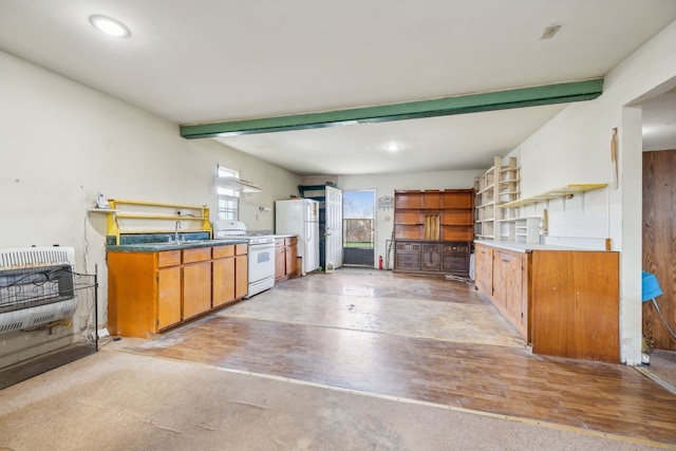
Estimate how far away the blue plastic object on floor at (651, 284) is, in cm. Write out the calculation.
Endpoints: (645, 270), (645, 302)
Physical size: about 27.5 cm
Apparent size = 302 - 270 = 32 px
Focal length: about 280 px
Distance = focal length * physical size / apparent size = 280 * 27.5 / 32 = 240.6 cm
